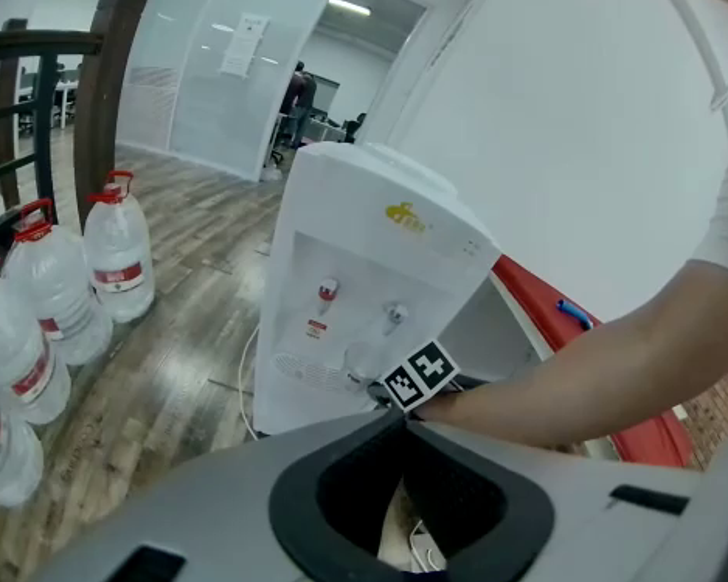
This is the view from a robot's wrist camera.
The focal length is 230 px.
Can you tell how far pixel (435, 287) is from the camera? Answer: Depth: 34.4 centimeters.
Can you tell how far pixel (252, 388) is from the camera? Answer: Depth: 81.7 centimeters.
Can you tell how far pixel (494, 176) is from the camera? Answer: Depth: 60.8 centimeters.
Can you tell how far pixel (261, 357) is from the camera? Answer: Depth: 46.7 centimeters.
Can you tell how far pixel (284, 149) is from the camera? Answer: Depth: 387.7 centimeters.
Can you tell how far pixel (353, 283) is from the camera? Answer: Depth: 35.9 centimeters.
